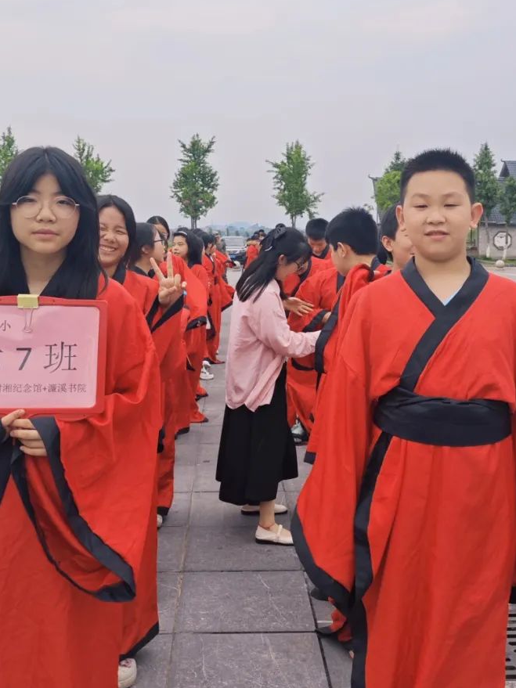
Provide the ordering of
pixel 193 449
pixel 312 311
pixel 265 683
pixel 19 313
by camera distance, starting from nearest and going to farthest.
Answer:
1. pixel 19 313
2. pixel 265 683
3. pixel 312 311
4. pixel 193 449

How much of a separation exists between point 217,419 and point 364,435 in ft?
17.4

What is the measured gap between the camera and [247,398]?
4280 millimetres

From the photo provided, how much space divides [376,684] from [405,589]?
28 centimetres

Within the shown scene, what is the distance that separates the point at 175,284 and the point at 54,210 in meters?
1.95

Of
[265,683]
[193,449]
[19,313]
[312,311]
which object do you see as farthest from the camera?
[193,449]

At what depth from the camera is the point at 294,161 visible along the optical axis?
49.1 m

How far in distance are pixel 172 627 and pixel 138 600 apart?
0.44 meters

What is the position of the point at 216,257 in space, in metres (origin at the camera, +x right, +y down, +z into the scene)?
(-0.66, -1.39, 11.91)

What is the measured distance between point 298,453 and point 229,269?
79.6 ft

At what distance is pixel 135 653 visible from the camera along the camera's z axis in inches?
122

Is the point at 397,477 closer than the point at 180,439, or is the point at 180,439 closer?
the point at 397,477

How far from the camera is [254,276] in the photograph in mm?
4116

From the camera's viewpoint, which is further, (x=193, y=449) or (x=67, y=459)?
(x=193, y=449)

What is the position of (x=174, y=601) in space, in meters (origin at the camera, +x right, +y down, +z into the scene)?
(-0.39, 1.18, 3.61)

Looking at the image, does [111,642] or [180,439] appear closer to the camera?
[111,642]

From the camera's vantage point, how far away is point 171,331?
13.6ft

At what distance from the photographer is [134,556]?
6.84 ft

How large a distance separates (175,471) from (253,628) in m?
2.38

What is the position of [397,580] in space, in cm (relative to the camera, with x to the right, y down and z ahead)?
(39, 65, 218)

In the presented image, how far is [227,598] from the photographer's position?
144 inches

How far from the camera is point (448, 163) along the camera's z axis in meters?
2.20

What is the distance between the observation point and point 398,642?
2.22 meters
